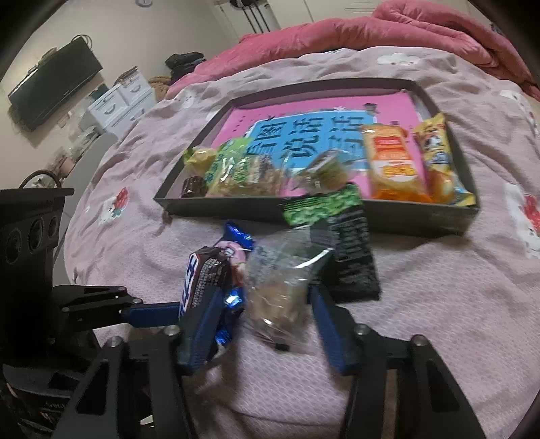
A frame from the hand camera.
State how much farther from the camera the point at (168, 274) is than the point at (365, 300). (in cm) Answer: 6.9 cm.
what depth is the point at (237, 396) at
(in cm) Answer: 10.3 cm.
How much distance separates the camera from the point at (153, 165)? (in cm) Answer: 33.3 cm.
